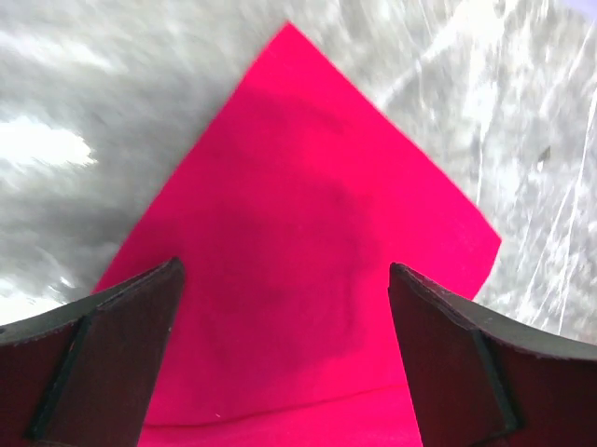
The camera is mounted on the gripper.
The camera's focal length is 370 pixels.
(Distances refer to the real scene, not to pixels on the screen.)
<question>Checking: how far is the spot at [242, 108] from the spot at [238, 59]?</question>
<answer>0.8 inches.</answer>
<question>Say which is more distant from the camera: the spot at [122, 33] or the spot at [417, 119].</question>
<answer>The spot at [417, 119].</answer>
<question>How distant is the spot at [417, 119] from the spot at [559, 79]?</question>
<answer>4.5 inches.</answer>
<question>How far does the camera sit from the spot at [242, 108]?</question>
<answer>6.0 inches.</answer>
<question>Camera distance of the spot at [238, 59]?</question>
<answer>5.8 inches.</answer>
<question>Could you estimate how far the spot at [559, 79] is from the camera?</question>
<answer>8.9 inches.</answer>
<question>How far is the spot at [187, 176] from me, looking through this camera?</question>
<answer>5.8 inches.</answer>
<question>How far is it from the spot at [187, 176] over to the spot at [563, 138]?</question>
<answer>9.5 inches.</answer>
